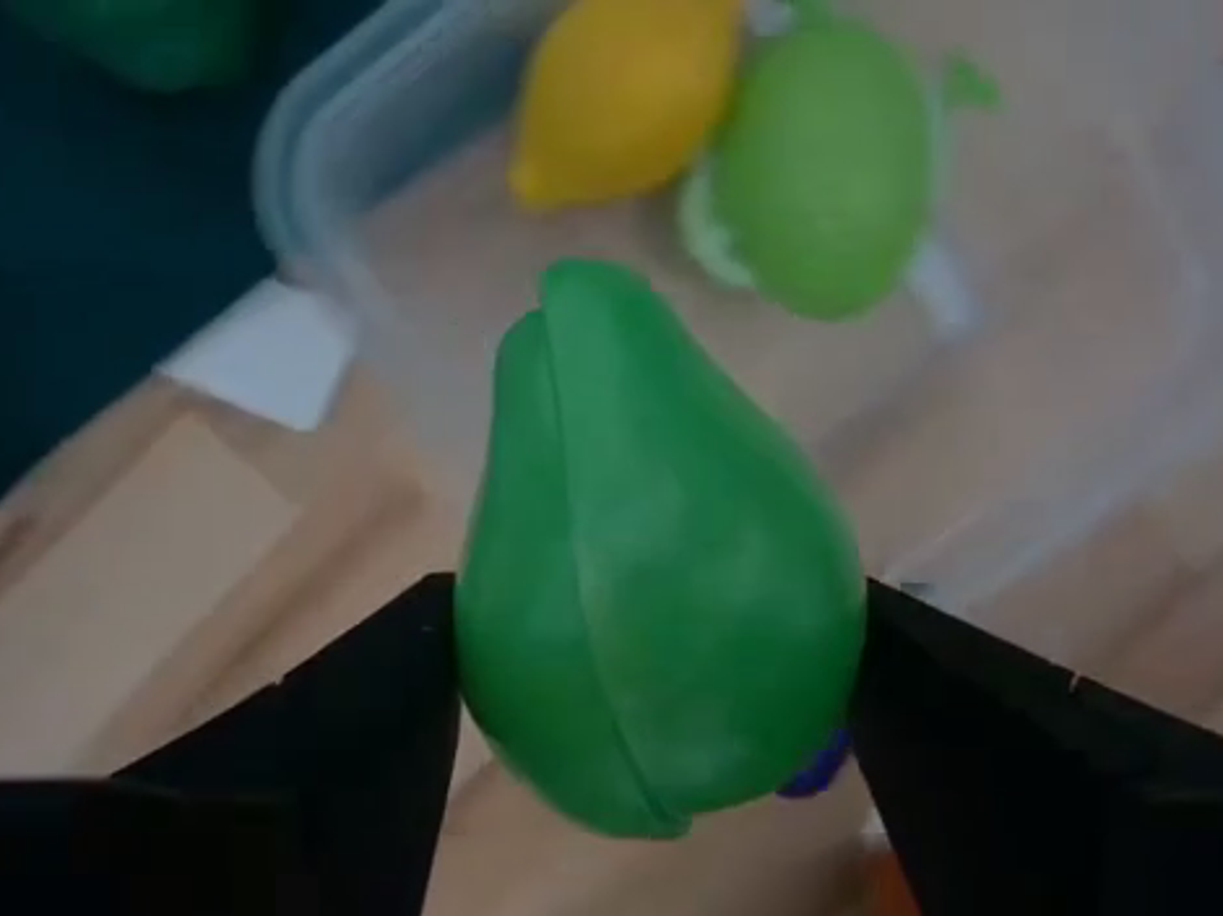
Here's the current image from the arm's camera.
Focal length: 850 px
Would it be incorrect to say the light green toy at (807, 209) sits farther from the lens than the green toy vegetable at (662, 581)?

no

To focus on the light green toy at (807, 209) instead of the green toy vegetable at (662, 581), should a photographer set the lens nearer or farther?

farther

